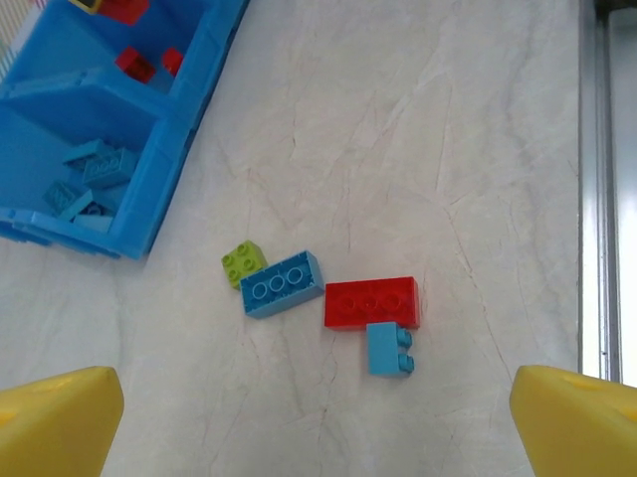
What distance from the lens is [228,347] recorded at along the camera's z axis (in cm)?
32.8

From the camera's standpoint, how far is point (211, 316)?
347mm

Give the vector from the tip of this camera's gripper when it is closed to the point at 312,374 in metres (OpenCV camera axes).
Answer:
(-0.001, 0.065, 0.196)

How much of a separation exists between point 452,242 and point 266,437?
0.20 metres

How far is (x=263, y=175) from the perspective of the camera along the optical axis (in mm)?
383

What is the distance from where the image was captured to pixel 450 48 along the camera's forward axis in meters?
0.35

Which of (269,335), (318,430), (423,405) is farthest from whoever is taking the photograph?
(269,335)

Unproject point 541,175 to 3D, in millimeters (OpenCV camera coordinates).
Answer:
(162, -46, 273)

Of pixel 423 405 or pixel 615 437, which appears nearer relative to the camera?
pixel 615 437

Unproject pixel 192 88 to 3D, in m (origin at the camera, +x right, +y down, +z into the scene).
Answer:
(-0.129, -0.163, 0.418)

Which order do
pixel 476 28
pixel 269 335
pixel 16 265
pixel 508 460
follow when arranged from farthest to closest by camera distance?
1. pixel 16 265
2. pixel 476 28
3. pixel 269 335
4. pixel 508 460

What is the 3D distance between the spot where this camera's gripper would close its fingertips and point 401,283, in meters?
0.18

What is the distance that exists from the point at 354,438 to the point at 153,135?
1.076ft

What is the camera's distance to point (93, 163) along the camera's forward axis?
469 millimetres

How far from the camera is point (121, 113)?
1.316 ft

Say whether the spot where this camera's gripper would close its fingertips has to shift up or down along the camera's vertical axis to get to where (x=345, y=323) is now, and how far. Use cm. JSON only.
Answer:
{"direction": "down", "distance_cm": 2.3}

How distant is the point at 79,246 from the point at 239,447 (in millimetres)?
247

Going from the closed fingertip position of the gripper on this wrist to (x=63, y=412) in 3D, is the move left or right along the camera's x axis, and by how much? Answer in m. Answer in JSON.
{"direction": "left", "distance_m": 0.048}

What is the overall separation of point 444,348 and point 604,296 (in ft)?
0.33

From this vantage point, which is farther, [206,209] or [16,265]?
[16,265]

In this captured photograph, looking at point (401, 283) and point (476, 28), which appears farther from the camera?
point (476, 28)

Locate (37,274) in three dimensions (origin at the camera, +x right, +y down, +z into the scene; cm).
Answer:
(-34.1, 4.3, 47.9)

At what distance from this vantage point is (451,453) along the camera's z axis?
0.23 metres

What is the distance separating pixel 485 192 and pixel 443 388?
0.14 metres

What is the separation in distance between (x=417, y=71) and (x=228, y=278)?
0.26 meters

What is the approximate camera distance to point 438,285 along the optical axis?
0.903ft

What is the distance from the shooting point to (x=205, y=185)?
0.41 m
